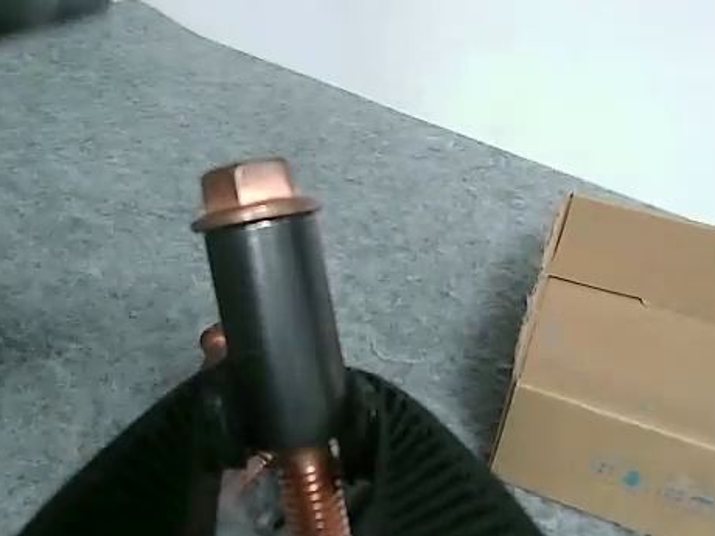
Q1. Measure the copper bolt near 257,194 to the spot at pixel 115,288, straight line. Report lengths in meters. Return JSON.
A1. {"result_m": 0.244}

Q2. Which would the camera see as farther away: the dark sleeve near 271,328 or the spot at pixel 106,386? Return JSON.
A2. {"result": "spot at pixel 106,386"}

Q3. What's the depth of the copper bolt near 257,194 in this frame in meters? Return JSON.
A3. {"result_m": 0.114}

